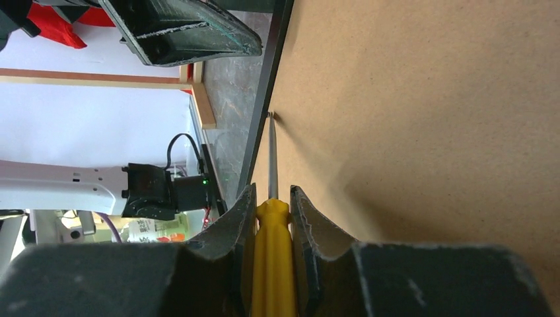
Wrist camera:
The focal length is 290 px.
the spot at pixel <265, 113> depth value:
22.2 centimetres.
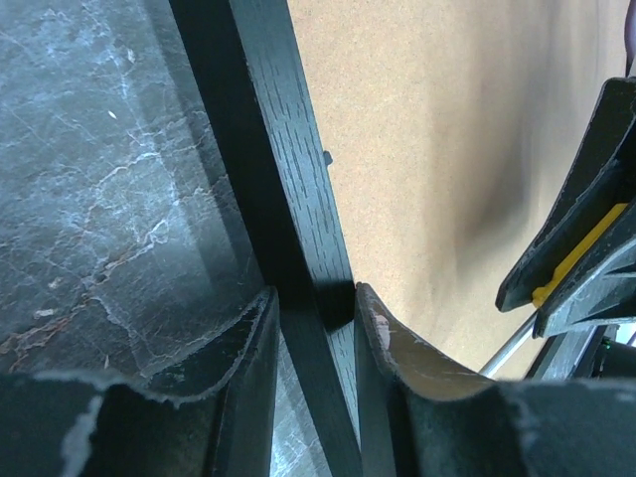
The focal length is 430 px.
the spot at pixel <593, 62> depth value:
32.3 centimetres.
